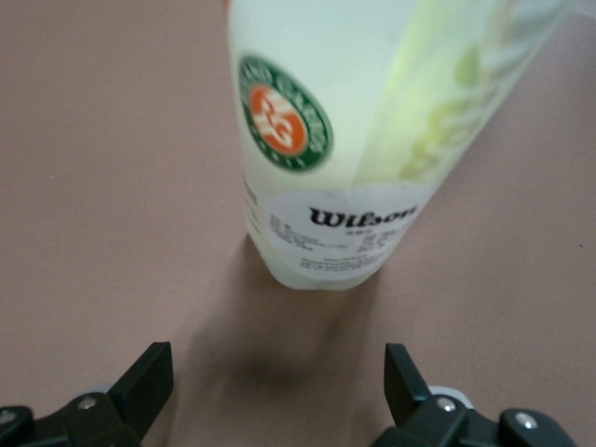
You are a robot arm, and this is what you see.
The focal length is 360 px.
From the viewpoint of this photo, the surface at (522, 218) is 0.21 metres away.
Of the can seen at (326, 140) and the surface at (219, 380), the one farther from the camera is the surface at (219, 380).
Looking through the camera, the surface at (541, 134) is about 0.25 metres away.
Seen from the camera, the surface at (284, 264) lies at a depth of 0.15 metres.
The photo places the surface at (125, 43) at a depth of 0.26 metres.
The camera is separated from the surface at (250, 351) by 0.17 metres.
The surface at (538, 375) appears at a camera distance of 0.17 metres.
